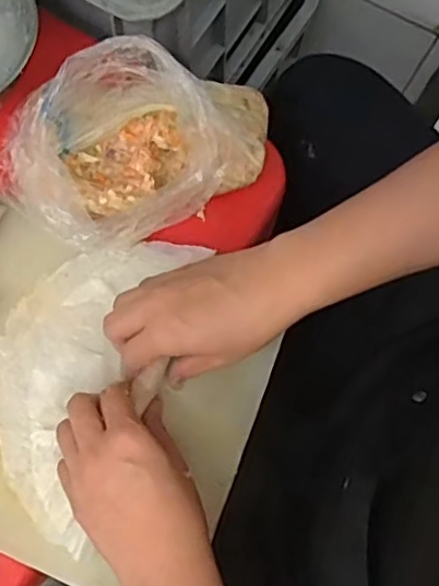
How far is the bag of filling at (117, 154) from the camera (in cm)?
52.7
